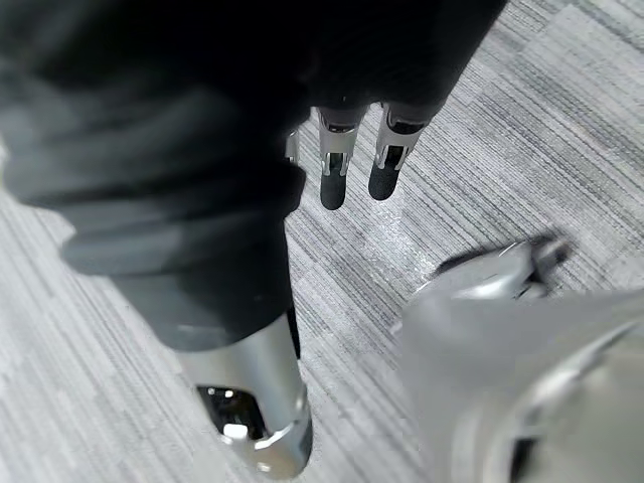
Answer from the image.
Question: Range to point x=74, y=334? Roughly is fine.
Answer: 804 millimetres

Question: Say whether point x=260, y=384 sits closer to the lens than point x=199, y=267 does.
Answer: No

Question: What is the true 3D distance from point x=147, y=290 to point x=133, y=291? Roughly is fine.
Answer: 4 millimetres

